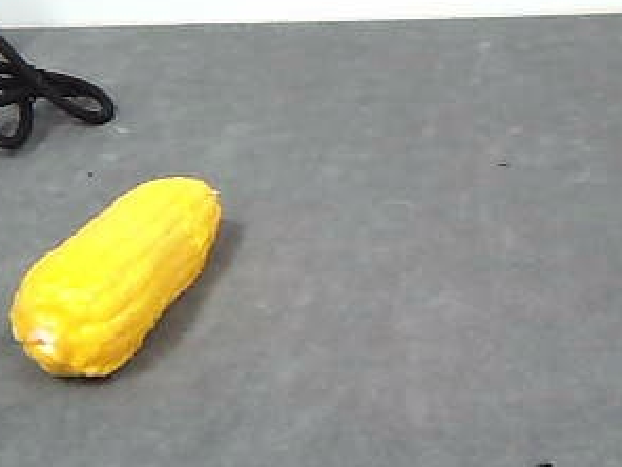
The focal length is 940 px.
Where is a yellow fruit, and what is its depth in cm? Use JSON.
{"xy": [95, 295], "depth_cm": 34.1}
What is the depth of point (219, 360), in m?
0.365
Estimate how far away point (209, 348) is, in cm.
37.2
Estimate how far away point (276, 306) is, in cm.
39.8
